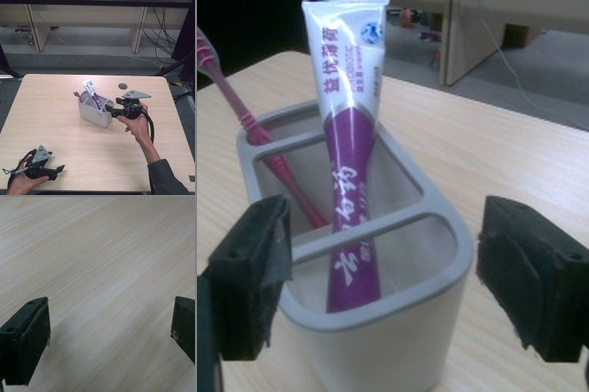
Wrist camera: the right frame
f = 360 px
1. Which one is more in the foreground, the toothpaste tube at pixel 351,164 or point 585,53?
The toothpaste tube at pixel 351,164
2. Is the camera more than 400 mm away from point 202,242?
No
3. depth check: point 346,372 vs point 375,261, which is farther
Point 375,261
